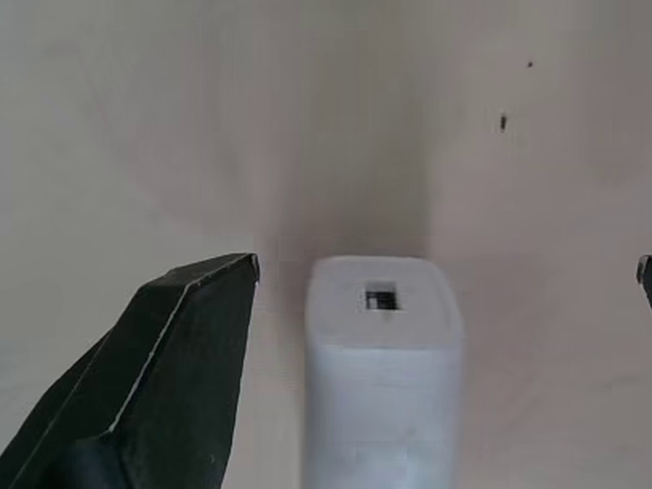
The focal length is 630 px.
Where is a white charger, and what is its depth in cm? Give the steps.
Position in the image: (383, 315)
Opposite edges: (306, 414), (456, 417)
Span in pixels = √((456 - 306)² + (417 - 414)²) = 150 px
Physical span ≈ 2.4 cm
Depth = focal length · physical span / span in pixels = 630 · 2.4 / 150 = 10.1 cm
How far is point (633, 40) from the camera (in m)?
0.120
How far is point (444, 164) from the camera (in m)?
0.122
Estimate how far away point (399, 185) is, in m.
0.122
